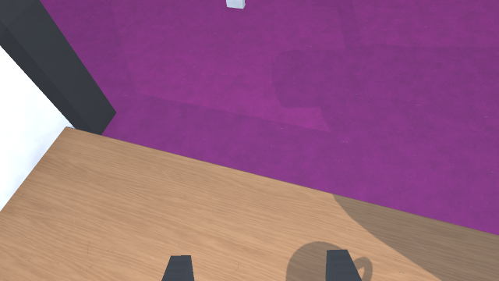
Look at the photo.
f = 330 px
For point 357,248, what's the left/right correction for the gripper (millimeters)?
Right 148 mm.
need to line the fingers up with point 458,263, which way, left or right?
Right.
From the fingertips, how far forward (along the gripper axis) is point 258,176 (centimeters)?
39.1 cm.
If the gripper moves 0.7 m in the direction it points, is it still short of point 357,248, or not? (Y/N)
N.
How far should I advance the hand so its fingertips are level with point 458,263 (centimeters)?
25.6 cm.
